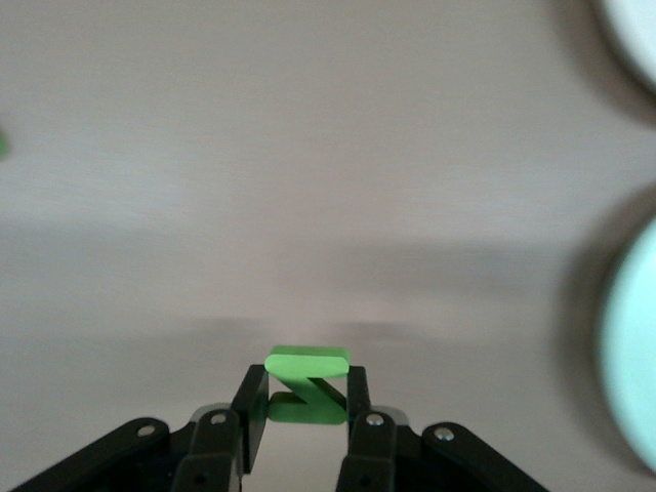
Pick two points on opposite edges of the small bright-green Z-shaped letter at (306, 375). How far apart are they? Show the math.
Real size ~ 3.0 cm
Endpoints: (305, 424), (308, 347)
Size in the image = sqrt((308 - 305)**2 + (424 - 347)**2) = 77 px
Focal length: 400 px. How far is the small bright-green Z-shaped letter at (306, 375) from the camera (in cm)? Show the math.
Depth = focal length * real size / size in the image = 400 * 3.0 / 77 = 15.6 cm
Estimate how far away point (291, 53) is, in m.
0.222
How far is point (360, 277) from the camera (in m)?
0.232
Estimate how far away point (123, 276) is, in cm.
22.3
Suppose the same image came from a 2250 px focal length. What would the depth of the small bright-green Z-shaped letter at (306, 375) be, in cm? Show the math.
Depth = focal length * real size / size in the image = 2250 * 3.0 / 77 = 87.7 cm
